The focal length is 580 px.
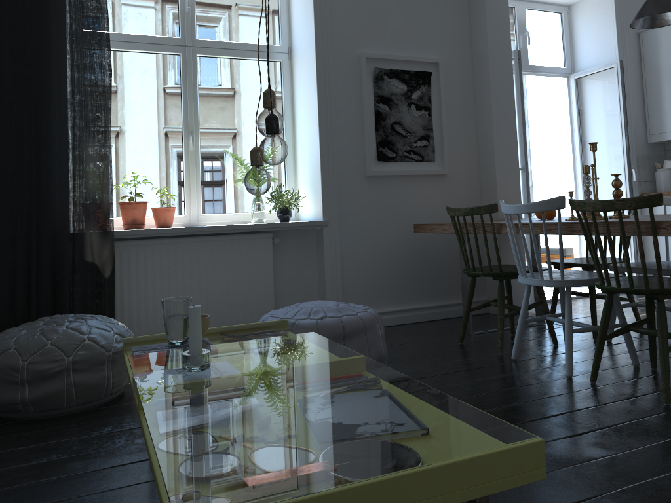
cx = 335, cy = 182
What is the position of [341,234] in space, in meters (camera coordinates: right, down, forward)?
(0.04, 0.36, 4.02)

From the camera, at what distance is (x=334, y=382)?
787cm

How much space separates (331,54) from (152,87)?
1.28m

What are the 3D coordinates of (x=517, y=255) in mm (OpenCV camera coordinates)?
(940, 376, 2973)

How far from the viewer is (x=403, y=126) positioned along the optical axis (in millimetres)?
4274

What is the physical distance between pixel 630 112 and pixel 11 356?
5.05m

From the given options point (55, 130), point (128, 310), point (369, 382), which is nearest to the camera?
point (55, 130)

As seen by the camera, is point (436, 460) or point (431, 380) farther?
point (436, 460)

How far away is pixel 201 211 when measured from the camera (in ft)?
13.5

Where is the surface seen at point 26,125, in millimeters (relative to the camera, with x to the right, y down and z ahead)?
(-1705, -316, 3184)

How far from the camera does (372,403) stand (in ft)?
26.3

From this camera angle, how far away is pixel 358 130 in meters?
4.13

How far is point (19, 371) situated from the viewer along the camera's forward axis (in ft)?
7.73

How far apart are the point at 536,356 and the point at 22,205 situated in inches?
114

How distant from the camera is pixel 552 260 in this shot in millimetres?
3740

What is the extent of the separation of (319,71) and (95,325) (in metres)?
2.21

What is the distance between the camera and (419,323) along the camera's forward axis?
13.6 feet

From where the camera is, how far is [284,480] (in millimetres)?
8900

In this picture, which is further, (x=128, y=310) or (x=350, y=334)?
(x=128, y=310)

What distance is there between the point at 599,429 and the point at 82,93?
3.04m

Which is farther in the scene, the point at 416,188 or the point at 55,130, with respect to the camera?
the point at 416,188

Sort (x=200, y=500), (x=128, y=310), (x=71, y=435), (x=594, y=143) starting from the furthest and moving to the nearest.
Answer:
(x=200, y=500), (x=128, y=310), (x=594, y=143), (x=71, y=435)

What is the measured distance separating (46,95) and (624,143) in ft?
14.8
